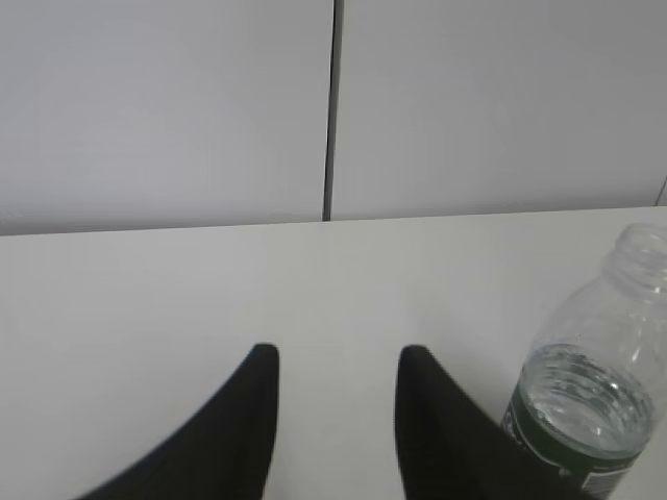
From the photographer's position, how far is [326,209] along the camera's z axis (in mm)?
527

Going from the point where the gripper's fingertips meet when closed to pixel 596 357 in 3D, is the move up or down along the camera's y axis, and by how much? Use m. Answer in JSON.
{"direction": "down", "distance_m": 0.021}

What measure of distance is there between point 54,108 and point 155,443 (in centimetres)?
28.9

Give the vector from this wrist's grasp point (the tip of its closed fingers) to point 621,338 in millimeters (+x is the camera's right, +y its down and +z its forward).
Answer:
(116, 12, 92)

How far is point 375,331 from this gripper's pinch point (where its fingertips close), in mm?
271

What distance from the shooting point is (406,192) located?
53.3 centimetres

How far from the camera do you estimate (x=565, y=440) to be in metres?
0.225

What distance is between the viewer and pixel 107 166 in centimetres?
46.3

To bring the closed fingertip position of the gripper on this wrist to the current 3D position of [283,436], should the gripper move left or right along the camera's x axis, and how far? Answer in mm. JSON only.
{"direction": "left", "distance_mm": 32}

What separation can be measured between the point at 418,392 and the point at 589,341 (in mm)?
154

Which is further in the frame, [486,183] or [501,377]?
[486,183]

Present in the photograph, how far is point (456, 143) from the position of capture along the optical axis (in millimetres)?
514

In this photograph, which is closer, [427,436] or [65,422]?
[427,436]

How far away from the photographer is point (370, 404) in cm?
32.8

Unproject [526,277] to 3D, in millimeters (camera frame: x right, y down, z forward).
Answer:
(172, 40, 458)

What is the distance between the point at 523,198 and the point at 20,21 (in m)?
0.500

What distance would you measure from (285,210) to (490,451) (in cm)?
44.8

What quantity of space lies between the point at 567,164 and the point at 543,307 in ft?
0.684

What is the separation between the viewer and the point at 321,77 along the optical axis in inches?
17.56

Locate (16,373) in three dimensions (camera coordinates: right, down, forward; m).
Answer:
(-0.204, 0.091, 0.333)

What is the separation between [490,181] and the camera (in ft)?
1.807

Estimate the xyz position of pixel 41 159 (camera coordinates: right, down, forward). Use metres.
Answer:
(-0.254, -0.063, 0.450)

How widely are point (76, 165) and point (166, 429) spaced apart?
26.6cm

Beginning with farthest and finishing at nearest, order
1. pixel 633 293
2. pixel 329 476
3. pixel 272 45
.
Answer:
pixel 272 45 > pixel 329 476 > pixel 633 293

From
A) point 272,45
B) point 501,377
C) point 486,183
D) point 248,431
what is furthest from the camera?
point 486,183

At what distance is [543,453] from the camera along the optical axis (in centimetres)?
23.4
